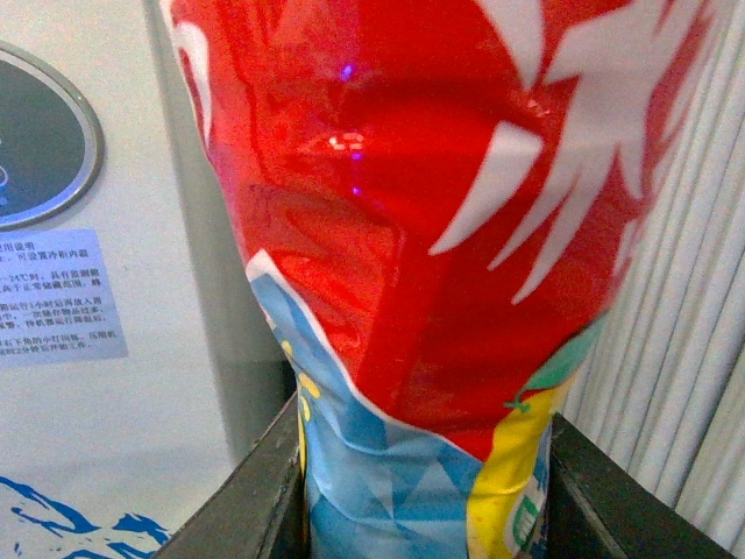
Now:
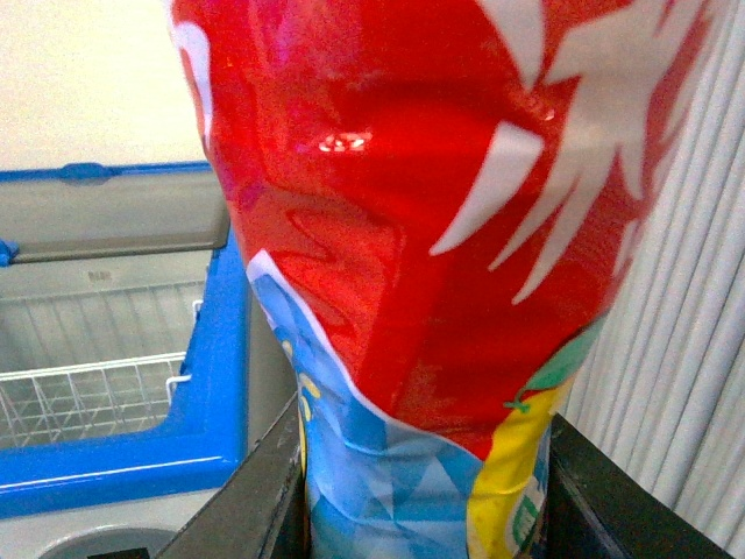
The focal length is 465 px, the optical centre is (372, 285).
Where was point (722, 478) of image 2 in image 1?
[723, 478]
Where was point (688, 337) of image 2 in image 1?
[688, 336]
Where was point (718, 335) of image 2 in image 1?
[719, 335]
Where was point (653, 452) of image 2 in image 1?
[654, 452]
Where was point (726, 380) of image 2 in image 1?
[727, 379]
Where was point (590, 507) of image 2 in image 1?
on the gripper
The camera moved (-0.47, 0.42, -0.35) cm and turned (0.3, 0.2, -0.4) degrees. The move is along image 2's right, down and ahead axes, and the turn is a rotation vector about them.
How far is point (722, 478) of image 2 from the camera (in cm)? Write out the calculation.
Same point in image 1: (723, 478)
Lens distortion: small
Without the rotation = (723, 478) rotated by (-0.3, -0.2, 0.4) degrees = (720, 483)
Disparity in y = 483 - 478 = 5 px, too small to triangulate
Depth ~ 48.5 cm
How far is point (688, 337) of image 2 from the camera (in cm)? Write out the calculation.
Same point in image 1: (688, 336)
Lens distortion: small
Without the rotation = (688, 336) rotated by (-0.3, -0.2, 0.4) degrees = (685, 341)
Disparity in y = 341 - 337 = 4 px, too small to triangulate
Depth ~ 49.8 cm
